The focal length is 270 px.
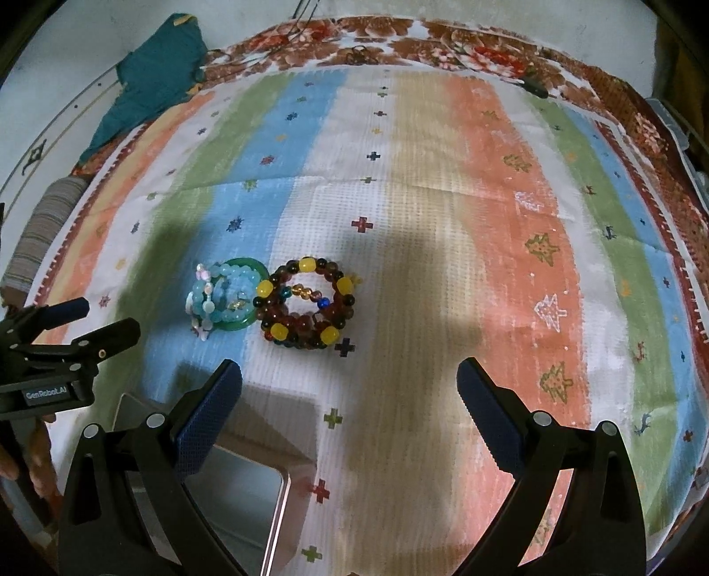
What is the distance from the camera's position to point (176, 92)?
1.644ft

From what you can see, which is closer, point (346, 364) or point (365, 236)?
point (346, 364)

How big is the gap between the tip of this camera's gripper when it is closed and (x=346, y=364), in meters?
0.077

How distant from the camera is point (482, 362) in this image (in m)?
0.193

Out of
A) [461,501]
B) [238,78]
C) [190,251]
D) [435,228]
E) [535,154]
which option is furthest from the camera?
[238,78]

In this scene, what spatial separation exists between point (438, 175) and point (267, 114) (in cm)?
31.7

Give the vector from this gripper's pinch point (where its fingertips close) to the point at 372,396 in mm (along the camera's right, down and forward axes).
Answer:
(13, 42, 60)

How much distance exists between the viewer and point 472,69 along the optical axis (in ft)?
1.418

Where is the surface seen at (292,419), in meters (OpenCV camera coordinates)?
(-0.047, 0.099, 0.188)

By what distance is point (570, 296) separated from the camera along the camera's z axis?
20.7 centimetres

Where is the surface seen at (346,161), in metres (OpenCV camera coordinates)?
(-0.008, -0.152, 0.299)

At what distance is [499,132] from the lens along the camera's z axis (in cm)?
31.9

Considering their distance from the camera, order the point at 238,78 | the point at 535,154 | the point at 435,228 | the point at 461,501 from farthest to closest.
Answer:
the point at 238,78 > the point at 535,154 > the point at 435,228 > the point at 461,501

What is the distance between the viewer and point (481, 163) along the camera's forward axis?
0.285 meters

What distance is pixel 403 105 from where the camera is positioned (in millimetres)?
356

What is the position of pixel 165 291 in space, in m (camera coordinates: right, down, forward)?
(-0.205, 0.002, 0.246)

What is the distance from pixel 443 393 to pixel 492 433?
11.5cm

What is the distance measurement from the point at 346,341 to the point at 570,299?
0.220 metres

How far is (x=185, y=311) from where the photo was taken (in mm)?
236

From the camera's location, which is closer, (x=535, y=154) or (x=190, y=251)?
(x=190, y=251)

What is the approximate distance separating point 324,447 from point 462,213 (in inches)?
9.62

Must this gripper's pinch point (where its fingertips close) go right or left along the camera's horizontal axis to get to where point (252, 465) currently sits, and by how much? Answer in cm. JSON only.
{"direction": "left", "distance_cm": 5.5}

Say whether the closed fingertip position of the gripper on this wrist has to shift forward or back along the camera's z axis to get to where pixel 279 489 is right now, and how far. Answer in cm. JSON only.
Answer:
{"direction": "back", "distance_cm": 2.0}

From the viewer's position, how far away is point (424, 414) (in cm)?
18.0

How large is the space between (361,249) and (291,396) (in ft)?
0.456

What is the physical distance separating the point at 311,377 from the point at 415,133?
323mm

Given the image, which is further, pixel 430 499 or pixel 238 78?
pixel 238 78
